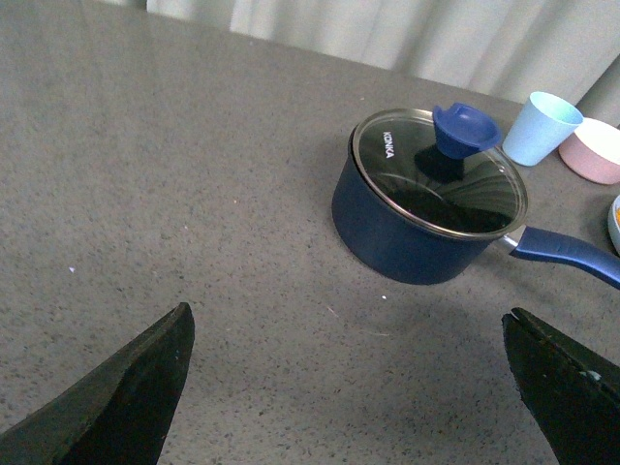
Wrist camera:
Is the pot located at [420, 237] inside 120 millimetres of the manipulator's finger tips? True or false?
=> False
